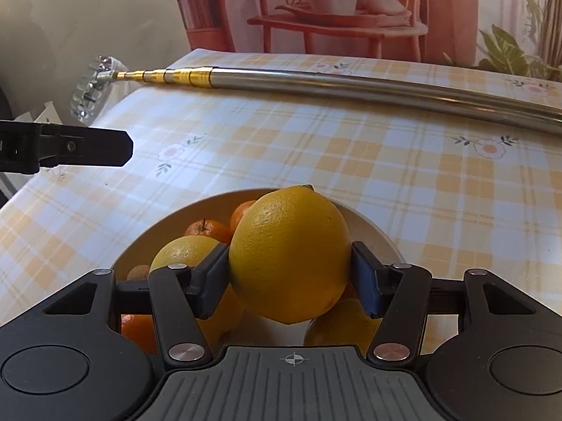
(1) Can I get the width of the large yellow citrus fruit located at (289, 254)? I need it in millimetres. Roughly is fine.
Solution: 44
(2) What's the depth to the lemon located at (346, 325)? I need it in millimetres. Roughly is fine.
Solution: 123
